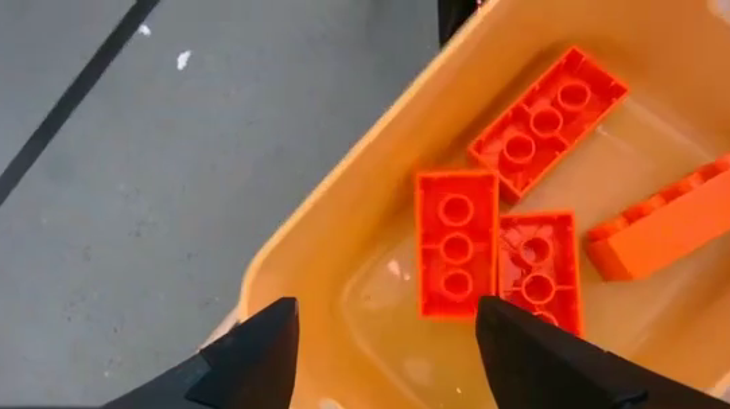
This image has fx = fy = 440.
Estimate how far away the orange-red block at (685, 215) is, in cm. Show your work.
Real span ≈ 2.5 cm
Opposite edges: (668, 185), (702, 244)
Span in the image = sqrt((702 - 668)^2 + (244 - 185)^2) = 68 px
Depth = focal length * real span / span in the image = 440 * 2.5 / 68 = 16.2 cm
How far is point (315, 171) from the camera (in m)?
1.074
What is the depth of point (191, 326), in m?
1.112
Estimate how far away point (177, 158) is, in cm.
116.6
